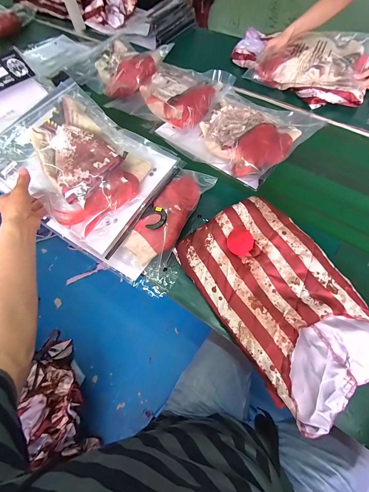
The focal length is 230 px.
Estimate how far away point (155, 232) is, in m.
0.50
